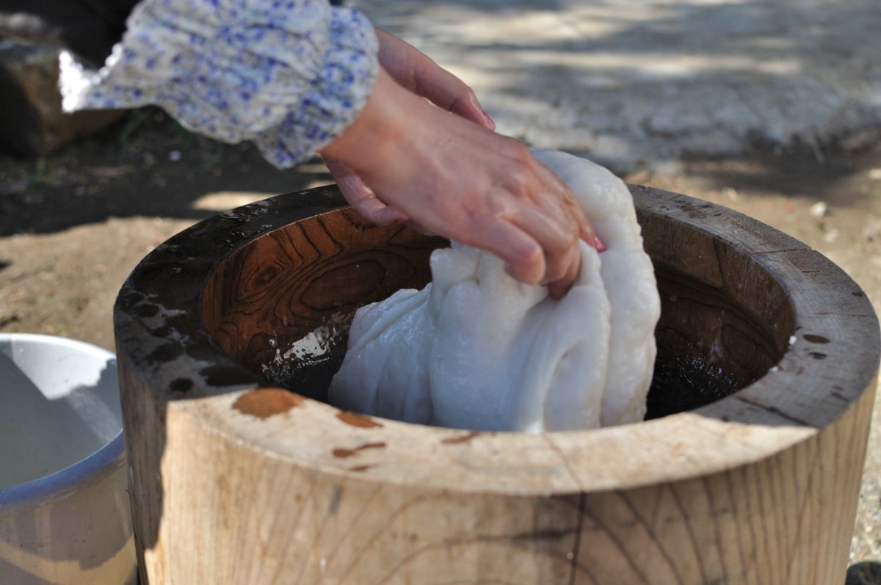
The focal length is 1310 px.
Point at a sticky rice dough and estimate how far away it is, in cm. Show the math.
Pixel: (515, 332)
Edges: (332, 401), (655, 282)
Span in pixels = √((655 - 332)² + (401 - 282)²) = 344 px
Real span ≈ 23.0 cm
Distance = focal length × real span / span in pixels = 1310 × 23.0 / 344 = 87.6 cm
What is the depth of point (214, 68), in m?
0.743
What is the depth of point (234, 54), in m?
0.744
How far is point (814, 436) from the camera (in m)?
0.729
